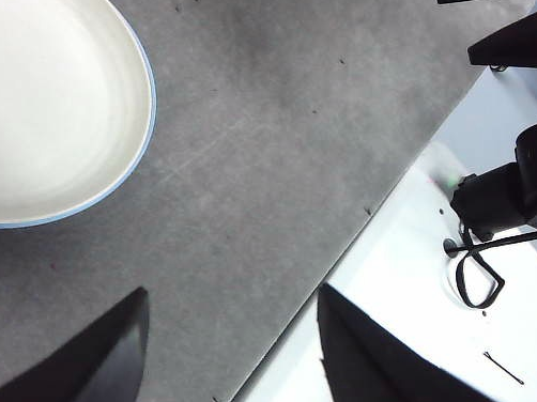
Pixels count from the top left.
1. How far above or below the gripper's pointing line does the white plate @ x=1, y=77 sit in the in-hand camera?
0.025 meters up
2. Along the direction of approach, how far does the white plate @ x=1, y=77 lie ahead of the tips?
0.214 meters
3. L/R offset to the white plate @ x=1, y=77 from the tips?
0.152 meters left
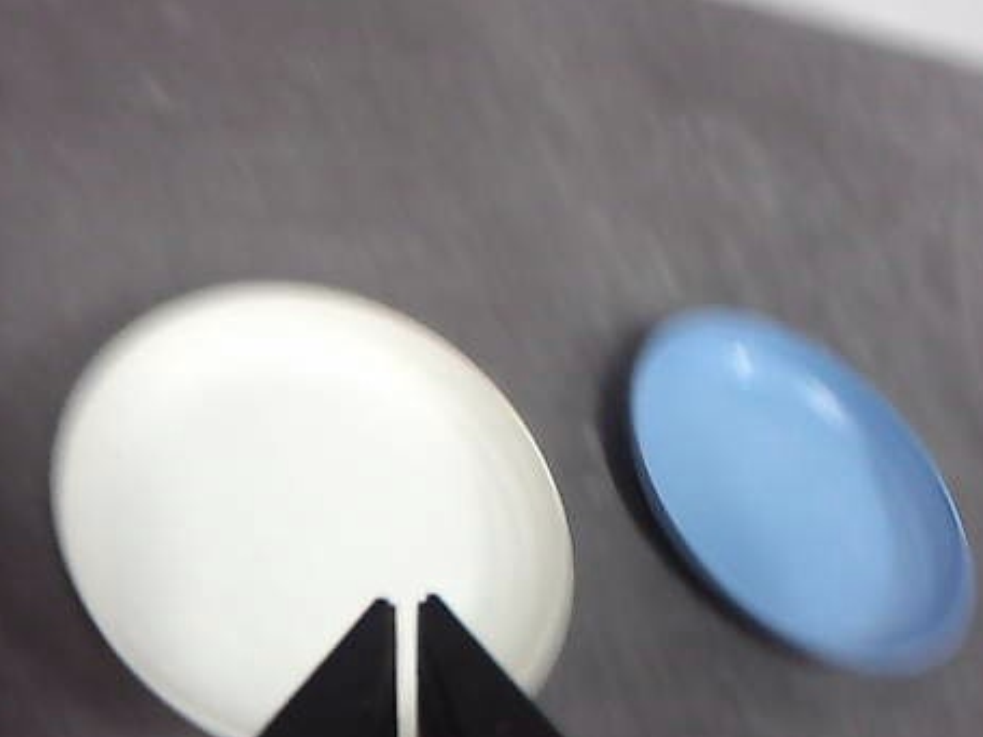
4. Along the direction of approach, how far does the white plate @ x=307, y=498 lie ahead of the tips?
0.247 meters
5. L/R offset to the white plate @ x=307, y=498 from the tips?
0.042 meters left
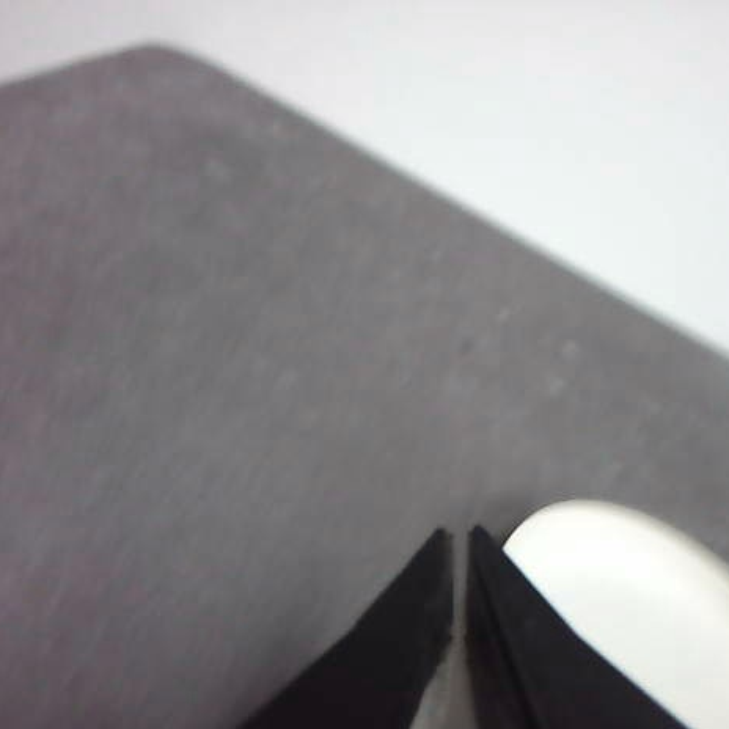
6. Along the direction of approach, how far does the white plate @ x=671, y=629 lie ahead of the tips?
0.192 meters
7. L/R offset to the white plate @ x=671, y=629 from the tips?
0.106 meters right
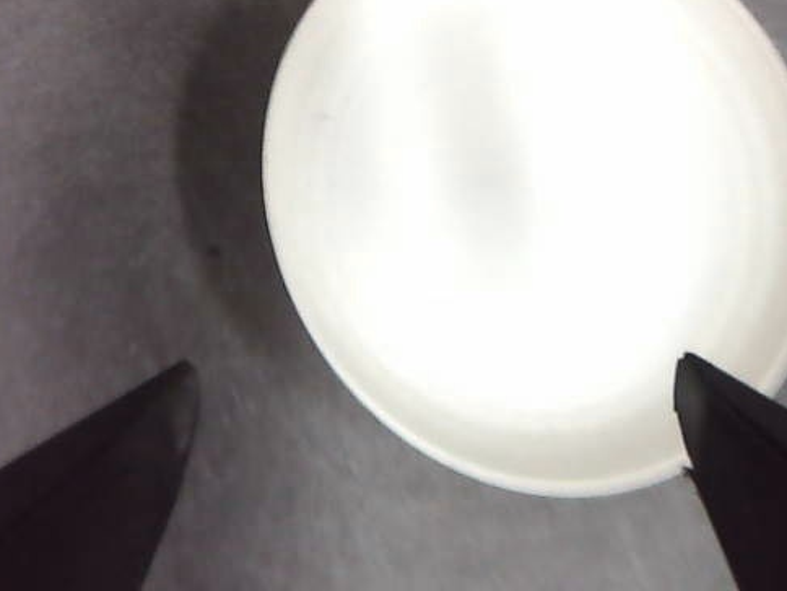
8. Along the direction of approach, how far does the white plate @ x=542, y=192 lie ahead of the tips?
0.153 meters
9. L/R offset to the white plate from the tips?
0.037 meters right
